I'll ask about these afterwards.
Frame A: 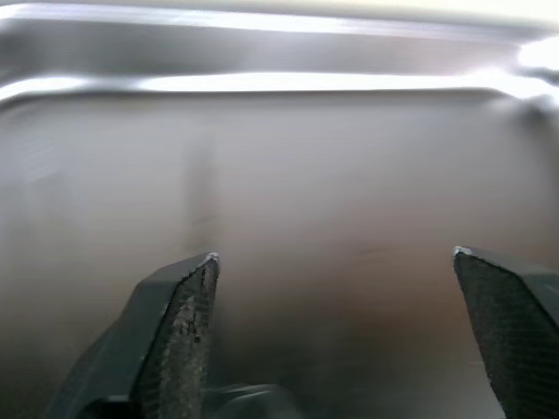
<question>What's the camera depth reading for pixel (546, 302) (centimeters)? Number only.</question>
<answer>6.8</answer>
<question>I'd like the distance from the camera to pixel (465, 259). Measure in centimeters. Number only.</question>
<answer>9.7</answer>
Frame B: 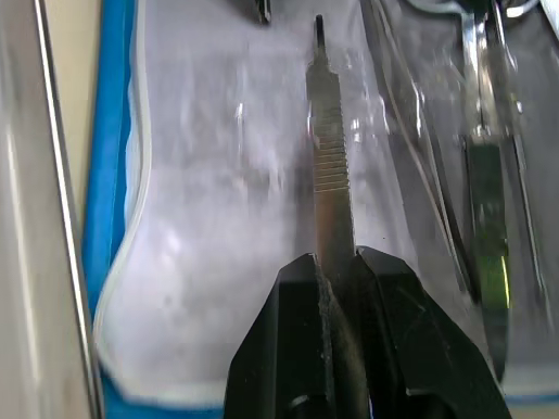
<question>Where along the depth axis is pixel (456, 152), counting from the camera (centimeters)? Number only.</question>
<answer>12.7</answer>
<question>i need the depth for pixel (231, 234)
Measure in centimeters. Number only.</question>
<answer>12.1</answer>
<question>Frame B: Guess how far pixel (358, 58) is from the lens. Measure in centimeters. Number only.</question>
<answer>14.0</answer>
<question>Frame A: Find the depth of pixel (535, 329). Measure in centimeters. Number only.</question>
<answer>6.8</answer>
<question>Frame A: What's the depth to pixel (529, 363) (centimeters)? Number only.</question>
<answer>6.9</answer>
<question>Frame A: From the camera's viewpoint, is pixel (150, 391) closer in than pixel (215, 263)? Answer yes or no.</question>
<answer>Yes.</answer>
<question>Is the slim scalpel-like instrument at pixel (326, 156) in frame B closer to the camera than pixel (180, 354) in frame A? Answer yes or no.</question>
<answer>No.</answer>
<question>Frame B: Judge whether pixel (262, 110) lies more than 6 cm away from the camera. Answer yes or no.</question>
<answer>Yes.</answer>
